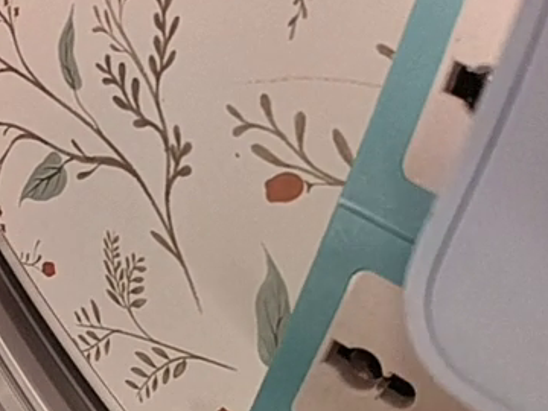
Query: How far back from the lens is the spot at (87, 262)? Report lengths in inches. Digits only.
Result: 6.5
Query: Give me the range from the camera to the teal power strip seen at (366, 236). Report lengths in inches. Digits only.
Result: 3.1
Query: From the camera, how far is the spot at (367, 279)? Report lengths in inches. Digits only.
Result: 3.2
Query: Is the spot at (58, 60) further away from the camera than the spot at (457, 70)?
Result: yes
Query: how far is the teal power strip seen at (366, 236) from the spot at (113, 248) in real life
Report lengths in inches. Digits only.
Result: 4.0
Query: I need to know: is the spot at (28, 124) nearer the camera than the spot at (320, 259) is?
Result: no
